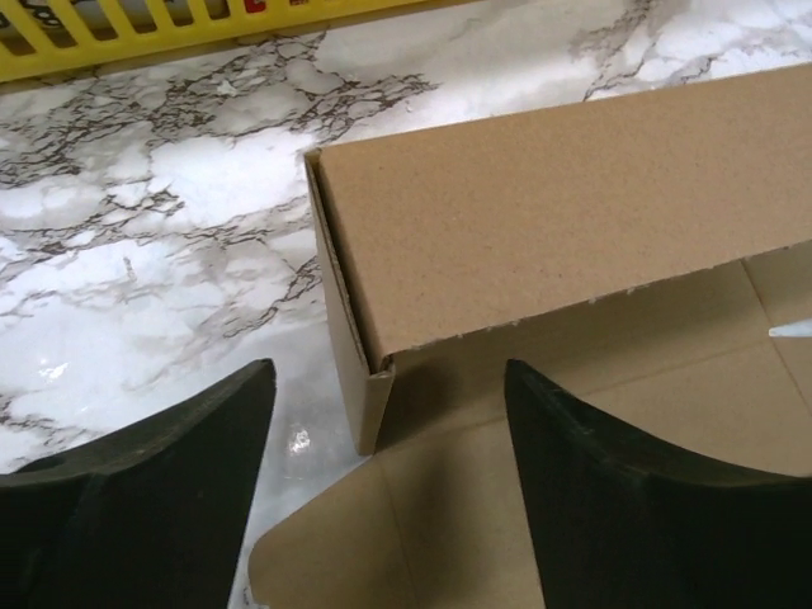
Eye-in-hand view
Q: Should the operator aim the camera further left or right to push the brown cardboard paper box at (615, 244) out of the frame sooner?
A: left
Q: Once the photo is flipped top to bottom, which side of the frame holds the basket at (43, 50), right or left?
A: left
